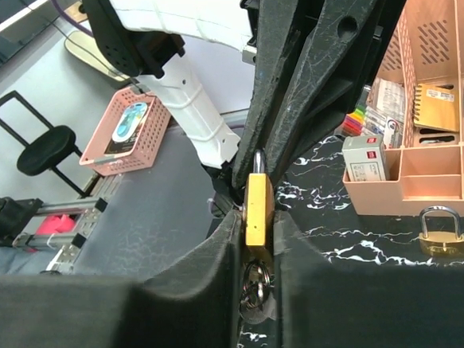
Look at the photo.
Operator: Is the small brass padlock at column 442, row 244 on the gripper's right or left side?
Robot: Right
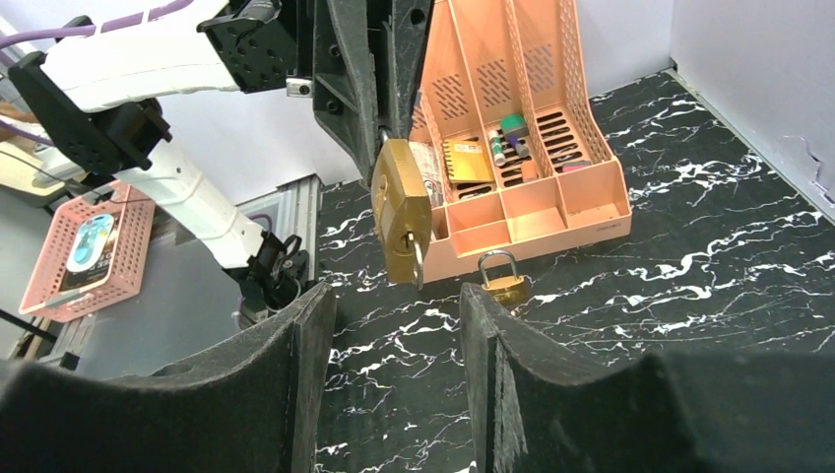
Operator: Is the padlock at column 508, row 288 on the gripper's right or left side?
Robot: Right
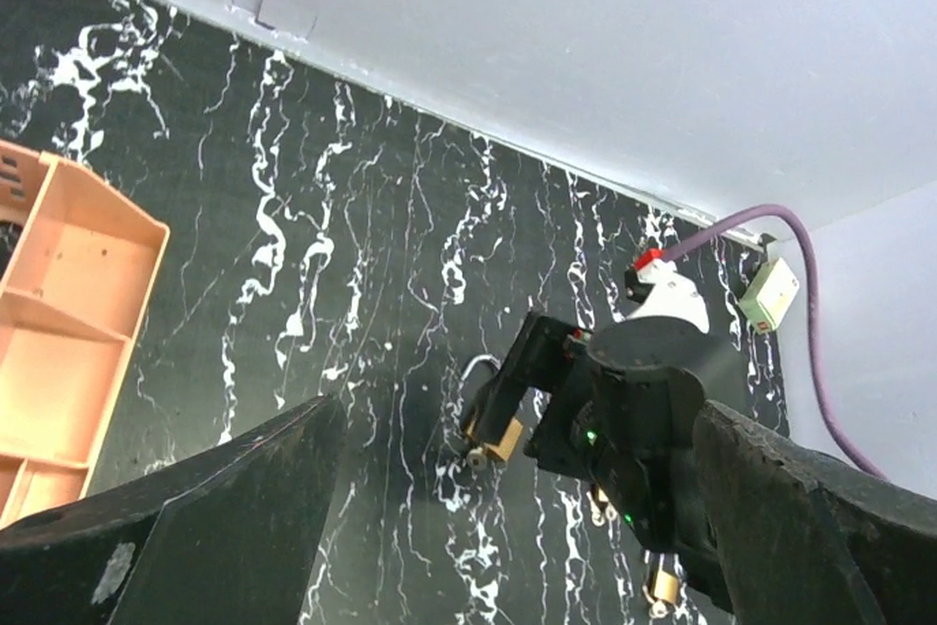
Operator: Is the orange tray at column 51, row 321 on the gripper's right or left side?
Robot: Left
